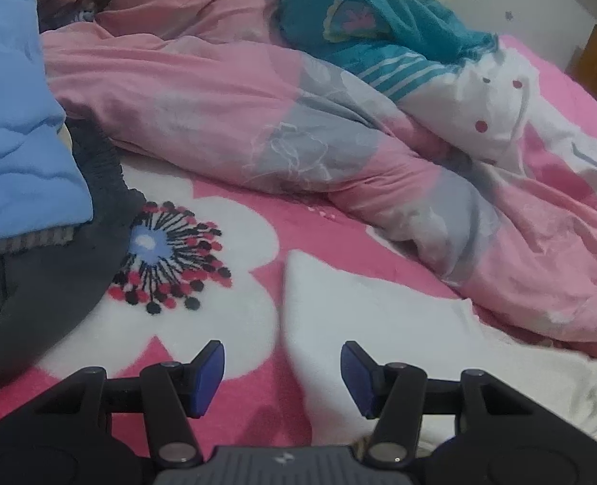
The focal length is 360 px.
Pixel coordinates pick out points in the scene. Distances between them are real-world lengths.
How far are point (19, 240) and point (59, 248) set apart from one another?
31mm

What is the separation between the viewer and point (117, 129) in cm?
29.7

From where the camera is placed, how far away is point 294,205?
42.7 cm

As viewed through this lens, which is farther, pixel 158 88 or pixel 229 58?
pixel 229 58

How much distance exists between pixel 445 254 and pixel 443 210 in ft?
0.204

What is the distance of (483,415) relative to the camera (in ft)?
0.227

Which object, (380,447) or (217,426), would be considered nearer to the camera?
(380,447)

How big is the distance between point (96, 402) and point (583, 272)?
2.013ft

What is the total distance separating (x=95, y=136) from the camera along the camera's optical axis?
0.911ft

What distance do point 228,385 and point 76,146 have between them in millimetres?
238

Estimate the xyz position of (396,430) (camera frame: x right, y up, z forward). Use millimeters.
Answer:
(22, -40, 67)

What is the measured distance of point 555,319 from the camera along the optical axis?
0.372 meters

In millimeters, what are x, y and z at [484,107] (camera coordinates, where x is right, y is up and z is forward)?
(310, 227, 507)

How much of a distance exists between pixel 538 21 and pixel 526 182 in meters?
2.393

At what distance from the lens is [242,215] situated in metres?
0.348

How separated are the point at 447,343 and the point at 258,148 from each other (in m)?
0.270

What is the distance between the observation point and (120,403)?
0.277 feet

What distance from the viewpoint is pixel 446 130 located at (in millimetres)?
545

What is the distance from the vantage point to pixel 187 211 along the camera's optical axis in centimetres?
31.5

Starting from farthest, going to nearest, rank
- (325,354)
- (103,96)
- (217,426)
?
(103,96) > (325,354) > (217,426)

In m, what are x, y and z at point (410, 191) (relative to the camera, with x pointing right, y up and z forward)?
(0.155, 0.072, 0.476)

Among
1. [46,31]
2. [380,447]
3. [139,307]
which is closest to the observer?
[380,447]

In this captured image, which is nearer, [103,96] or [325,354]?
[325,354]
